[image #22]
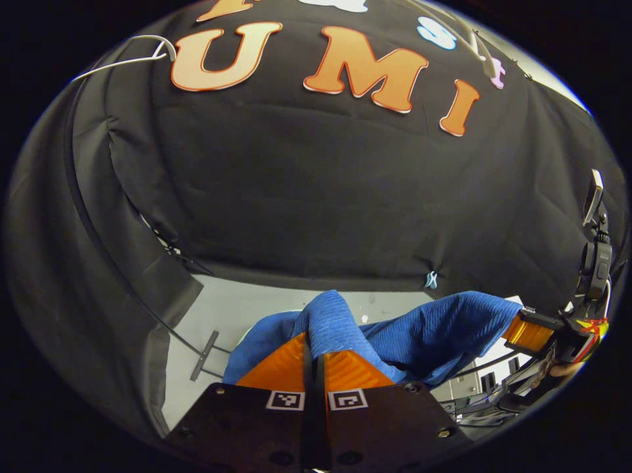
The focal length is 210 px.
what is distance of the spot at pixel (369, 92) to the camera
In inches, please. 18.3 in
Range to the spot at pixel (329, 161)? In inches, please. 25.4 in
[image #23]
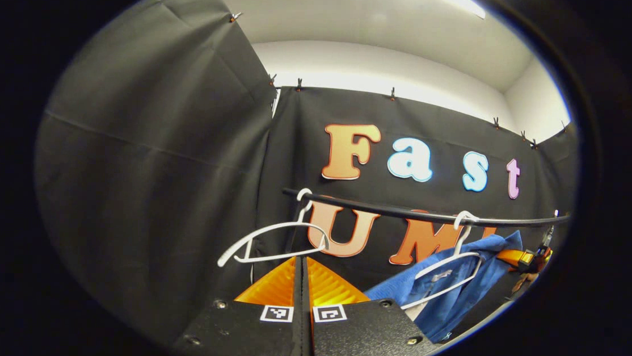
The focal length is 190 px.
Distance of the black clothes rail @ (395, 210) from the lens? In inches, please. 12.0 in
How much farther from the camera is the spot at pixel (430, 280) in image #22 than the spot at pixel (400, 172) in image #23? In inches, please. 16.2 in
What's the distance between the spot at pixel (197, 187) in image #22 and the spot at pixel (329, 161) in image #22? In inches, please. 18.7 in
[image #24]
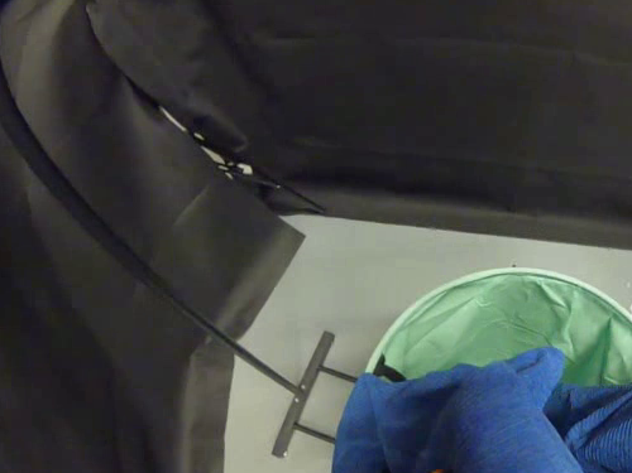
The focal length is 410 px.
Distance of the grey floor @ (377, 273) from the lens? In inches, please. 37.8 in
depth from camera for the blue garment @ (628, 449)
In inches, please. 4.4 in
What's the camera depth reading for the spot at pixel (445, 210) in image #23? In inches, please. 26.3 in
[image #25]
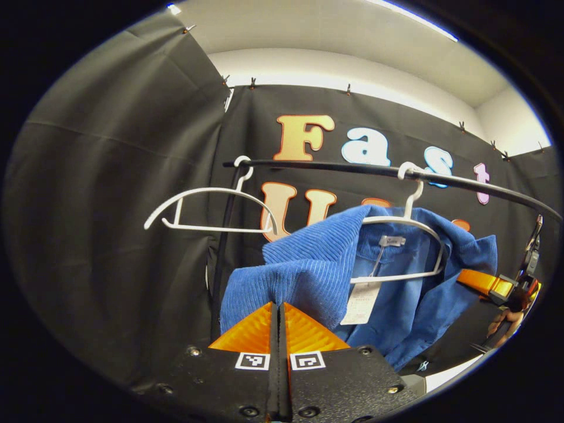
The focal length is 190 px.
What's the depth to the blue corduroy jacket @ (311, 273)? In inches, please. 5.8 in
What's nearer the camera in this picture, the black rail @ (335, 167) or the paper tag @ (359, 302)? the paper tag
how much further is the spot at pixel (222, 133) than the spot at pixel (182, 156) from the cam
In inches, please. 8.8 in
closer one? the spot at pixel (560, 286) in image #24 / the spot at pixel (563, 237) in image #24 the spot at pixel (560, 286) in image #24
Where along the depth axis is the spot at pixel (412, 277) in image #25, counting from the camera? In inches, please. 9.0 in
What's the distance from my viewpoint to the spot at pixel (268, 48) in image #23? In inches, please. 56.2 in
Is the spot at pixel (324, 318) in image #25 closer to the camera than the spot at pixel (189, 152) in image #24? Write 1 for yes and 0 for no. 1
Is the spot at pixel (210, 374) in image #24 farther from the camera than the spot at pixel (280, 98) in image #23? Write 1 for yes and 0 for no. 0
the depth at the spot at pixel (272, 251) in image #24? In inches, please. 40.8 in
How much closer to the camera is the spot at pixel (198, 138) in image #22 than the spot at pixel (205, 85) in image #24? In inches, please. 9.1 in
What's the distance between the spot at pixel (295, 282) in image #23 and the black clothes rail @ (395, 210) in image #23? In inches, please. 10.3 in
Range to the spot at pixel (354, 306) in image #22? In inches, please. 43.1 in
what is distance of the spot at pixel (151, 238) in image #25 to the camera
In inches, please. 22.1 in
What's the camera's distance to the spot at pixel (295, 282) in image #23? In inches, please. 3.8 in
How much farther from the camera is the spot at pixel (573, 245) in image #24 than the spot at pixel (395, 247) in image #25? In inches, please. 26.5 in
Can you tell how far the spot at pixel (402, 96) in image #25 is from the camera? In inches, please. 29.6 in
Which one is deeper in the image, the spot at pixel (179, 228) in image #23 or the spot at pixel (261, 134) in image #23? the spot at pixel (261, 134) in image #23
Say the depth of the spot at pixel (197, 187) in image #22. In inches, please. 25.8 in
